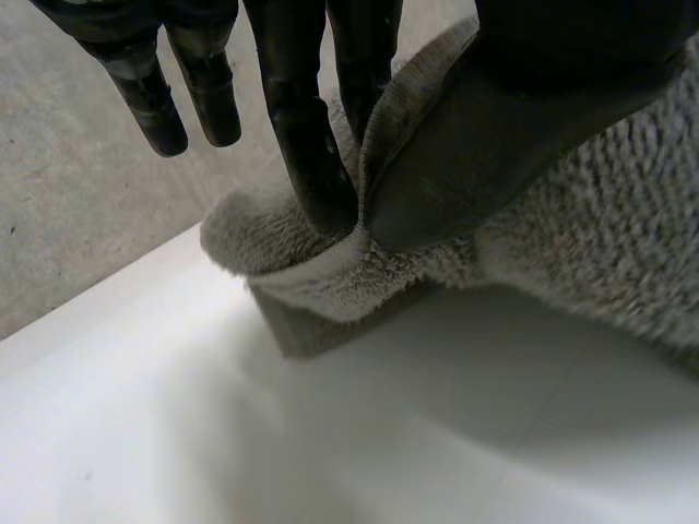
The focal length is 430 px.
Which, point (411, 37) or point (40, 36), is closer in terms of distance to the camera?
point (40, 36)

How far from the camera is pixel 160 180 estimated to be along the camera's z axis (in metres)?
0.570

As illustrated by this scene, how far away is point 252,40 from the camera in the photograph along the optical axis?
62.0 cm

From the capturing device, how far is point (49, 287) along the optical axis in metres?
0.510

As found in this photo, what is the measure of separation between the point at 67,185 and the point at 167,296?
8.18 inches

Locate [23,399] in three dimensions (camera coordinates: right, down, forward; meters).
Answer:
(-0.279, 0.114, 0.362)

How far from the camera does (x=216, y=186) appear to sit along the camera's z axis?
0.619 m

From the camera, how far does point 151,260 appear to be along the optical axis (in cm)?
54.5

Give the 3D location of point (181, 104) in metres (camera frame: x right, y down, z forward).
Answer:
(-0.226, -0.217, 0.571)

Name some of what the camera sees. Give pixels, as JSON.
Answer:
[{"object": "towel", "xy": [612, 251]}]

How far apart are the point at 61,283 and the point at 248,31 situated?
1.392 ft

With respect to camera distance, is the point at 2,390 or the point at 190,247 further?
the point at 190,247

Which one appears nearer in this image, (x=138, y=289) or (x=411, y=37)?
(x=138, y=289)

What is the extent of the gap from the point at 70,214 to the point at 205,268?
0.643 ft

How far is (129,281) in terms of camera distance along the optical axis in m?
0.509

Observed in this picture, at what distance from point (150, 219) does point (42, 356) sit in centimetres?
21.7

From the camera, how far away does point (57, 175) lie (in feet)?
1.638

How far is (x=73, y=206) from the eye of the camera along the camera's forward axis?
0.514 m
